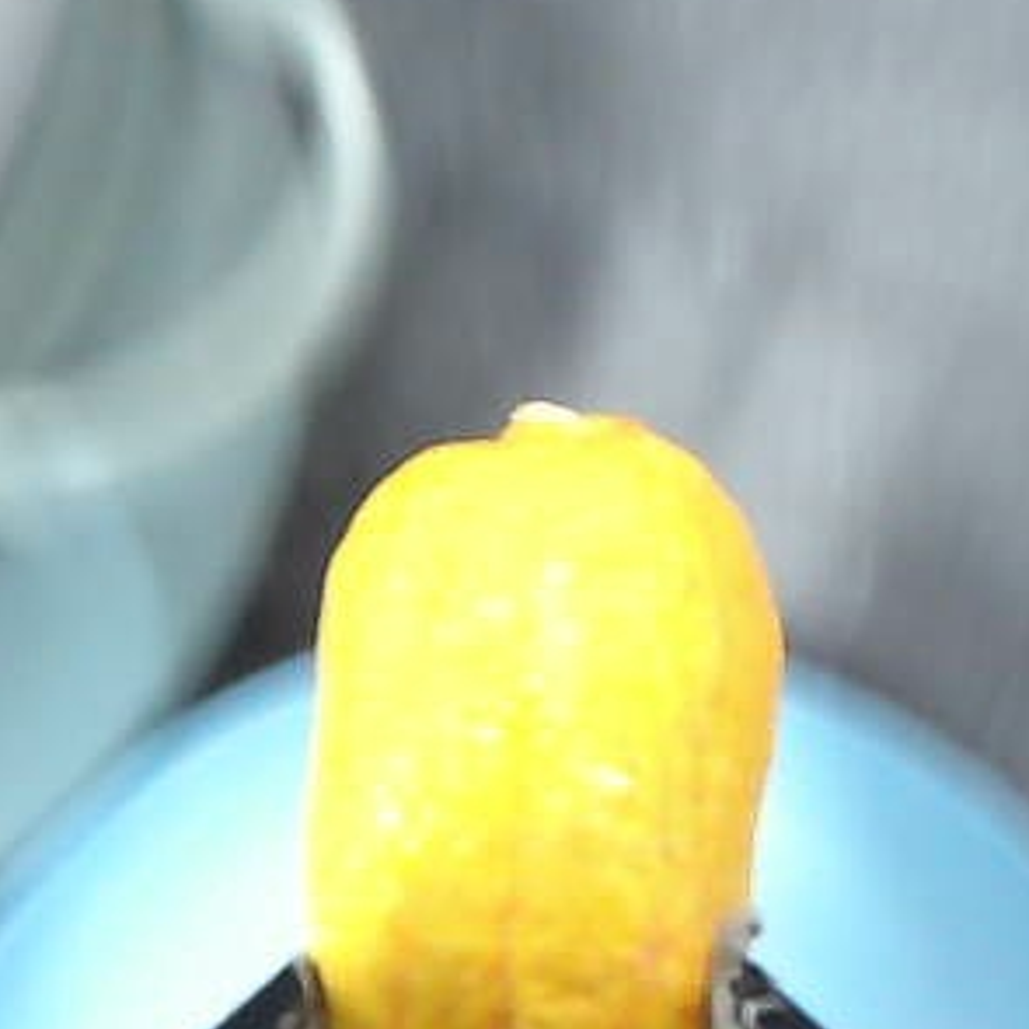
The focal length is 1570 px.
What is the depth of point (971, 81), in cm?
29.6
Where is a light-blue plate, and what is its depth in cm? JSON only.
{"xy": [943, 929], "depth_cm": 24.4}
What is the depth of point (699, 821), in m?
0.12
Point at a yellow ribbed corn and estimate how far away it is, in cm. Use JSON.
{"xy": [545, 633], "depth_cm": 11.8}
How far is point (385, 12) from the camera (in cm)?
31.3
